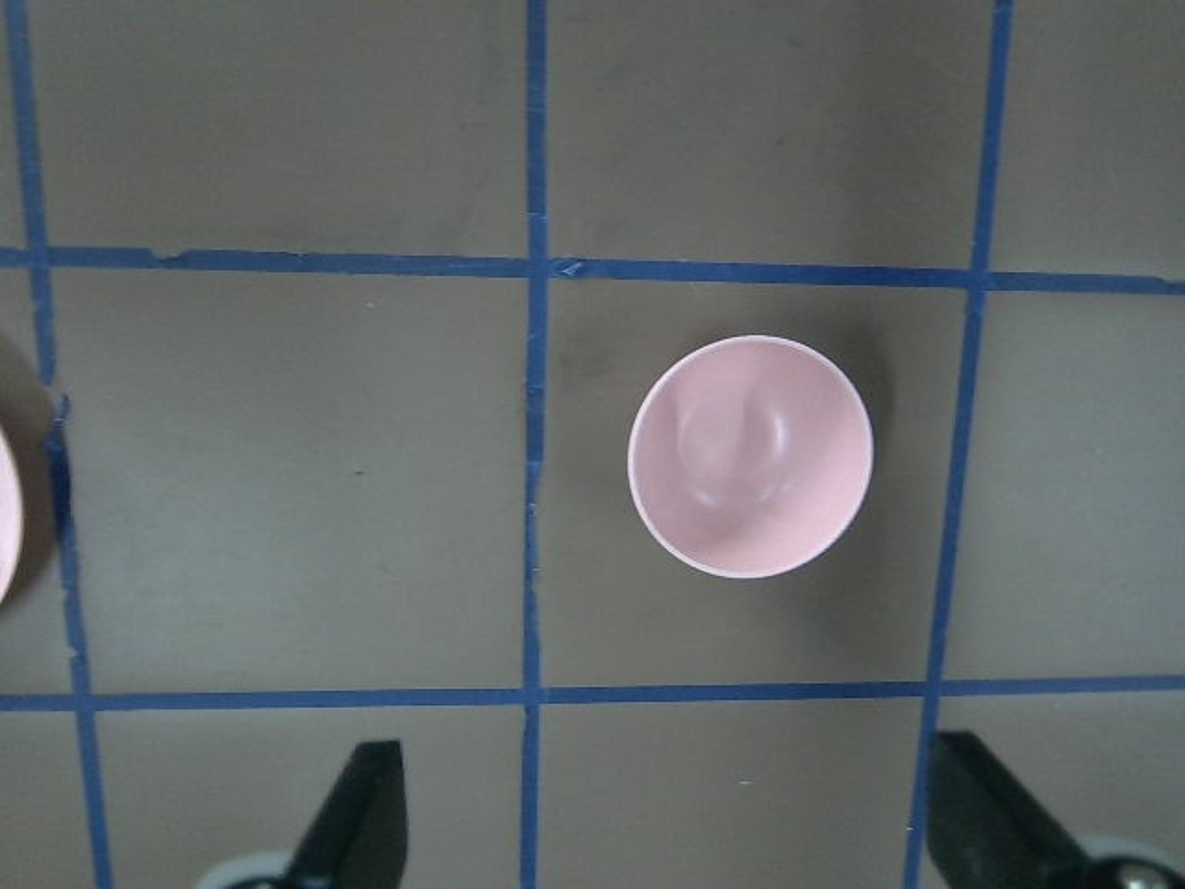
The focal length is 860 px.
[request] width check, the small deep pink bowl vs 8.9in: is it wider
(Y/N)
[reply] N
[request] Compute the depth of the small deep pink bowl in camera coordinates. Use inches. A rough figure will do. Just the number.
[reply] 18
